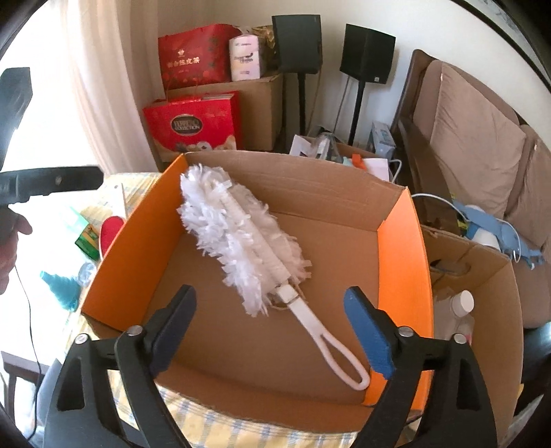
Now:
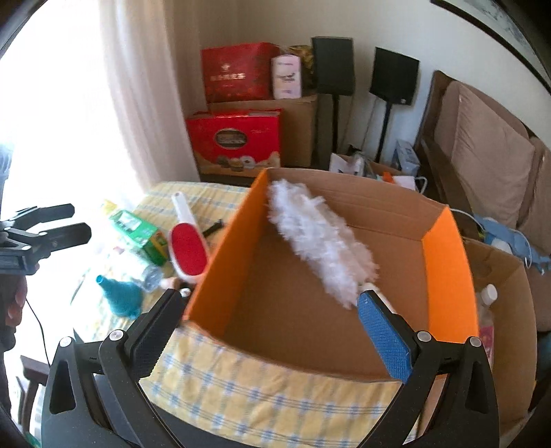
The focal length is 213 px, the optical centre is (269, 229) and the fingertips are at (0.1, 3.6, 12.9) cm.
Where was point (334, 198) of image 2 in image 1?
[259, 181]
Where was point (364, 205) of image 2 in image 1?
[296, 188]
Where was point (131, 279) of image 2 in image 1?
[72, 274]
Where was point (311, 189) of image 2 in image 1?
[230, 172]
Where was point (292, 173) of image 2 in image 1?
[210, 156]
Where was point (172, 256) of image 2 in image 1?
[100, 250]
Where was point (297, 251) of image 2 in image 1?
[198, 246]
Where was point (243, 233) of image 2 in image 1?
[147, 225]
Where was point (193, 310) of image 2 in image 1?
[87, 304]
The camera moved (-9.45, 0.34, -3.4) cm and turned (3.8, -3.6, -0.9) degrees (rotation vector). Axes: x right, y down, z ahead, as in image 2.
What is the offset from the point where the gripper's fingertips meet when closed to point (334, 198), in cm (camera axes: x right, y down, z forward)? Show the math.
Same point in image 1: (259, 181)
Lens distortion: small
With the camera's turn undone = (259, 181) rotated by (-3.8, 3.6, 0.9) degrees = (273, 196)
Shift in x = 273 - 334 = -61 px
Pixels from centre = 273 - 269 = 4 px
Depth = (focal length * move right - pixels from centre * move ahead) / shift = (213 * (-9.45) - 4 * (-3.4)) / (-61) = (-2012.85 - (-13.6)) / (-61) = -1999.25 / (-61) = 32.8 cm
Right of the camera ≈ 10.4 cm
Down from the camera ≈ -4.9 cm
From the fingertips = (right, down, depth) - fingertips = (10.4, -4.9, 32.8) - (0.1, 3.6, 12.9) = (10.3, -8.5, 19.9) cm
Is that point where the fingertips would close? no
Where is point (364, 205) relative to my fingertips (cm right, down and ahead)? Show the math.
Same point in image 1: (296, 188)
Lens distortion: too large to triangulate
Depth ≈ 31.0 cm
Right of the camera ≈ 14.8 cm
Down from the camera ≈ -3.7 cm
From the fingertips = (right, down, depth) - fingertips = (14.8, -3.7, 31.0) - (0.1, 3.6, 12.9) = (14.7, -7.3, 18.1) cm
Is that point where the fingertips would close? no
